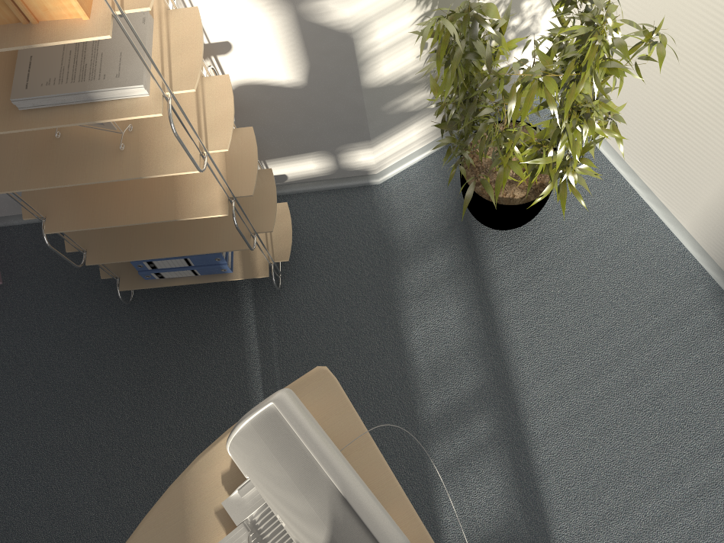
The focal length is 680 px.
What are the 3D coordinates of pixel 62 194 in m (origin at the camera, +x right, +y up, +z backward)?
(-0.89, 0.23, -2.02)

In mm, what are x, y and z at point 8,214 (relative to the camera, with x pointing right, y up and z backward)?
(-1420, 228, -2724)

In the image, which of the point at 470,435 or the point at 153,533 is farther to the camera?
the point at 470,435

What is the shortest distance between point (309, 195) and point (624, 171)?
1196mm

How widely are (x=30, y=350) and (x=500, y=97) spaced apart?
1.92 meters

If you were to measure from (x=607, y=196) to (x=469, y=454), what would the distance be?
108cm

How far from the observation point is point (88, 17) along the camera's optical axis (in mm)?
1264

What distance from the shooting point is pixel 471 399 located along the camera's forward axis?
7.54 ft

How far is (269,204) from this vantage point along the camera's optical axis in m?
2.22

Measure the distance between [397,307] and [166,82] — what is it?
1249 millimetres

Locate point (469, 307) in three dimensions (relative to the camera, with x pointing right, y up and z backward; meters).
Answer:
(0.38, -0.13, -2.42)

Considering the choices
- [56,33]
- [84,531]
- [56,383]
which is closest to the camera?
[56,33]

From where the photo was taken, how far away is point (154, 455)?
235 centimetres

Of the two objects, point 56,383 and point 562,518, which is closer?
point 562,518

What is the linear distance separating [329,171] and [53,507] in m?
1.53

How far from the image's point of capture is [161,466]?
7.64ft

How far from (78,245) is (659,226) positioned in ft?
6.60

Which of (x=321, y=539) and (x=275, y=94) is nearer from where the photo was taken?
(x=321, y=539)

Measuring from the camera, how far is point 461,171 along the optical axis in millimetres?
2134

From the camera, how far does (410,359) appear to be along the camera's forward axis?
2372mm

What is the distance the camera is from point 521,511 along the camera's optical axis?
2155 mm

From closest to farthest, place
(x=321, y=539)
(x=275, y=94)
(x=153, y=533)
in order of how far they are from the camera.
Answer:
(x=321, y=539) → (x=153, y=533) → (x=275, y=94)

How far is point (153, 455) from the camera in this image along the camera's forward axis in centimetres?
235
